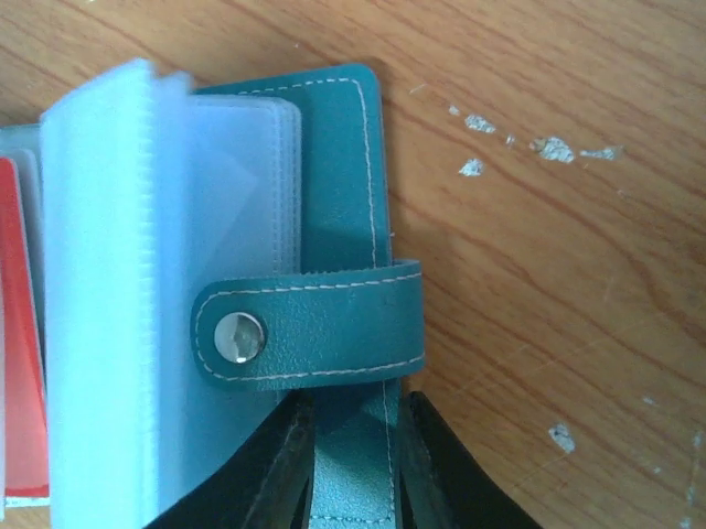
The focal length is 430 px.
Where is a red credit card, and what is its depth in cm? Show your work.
Pixel: (25, 413)
Endpoints: (19, 186), (27, 497)
Apparent size = √((27 − 19)² + (497 − 186)²) = 311 px
Physical size ≈ 7.5 cm
Depth = focal length × physical size ÷ apparent size = 430 × 7.5 ÷ 311 = 10.4 cm
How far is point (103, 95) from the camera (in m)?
0.08
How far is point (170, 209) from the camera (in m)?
0.08
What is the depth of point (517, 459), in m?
0.09
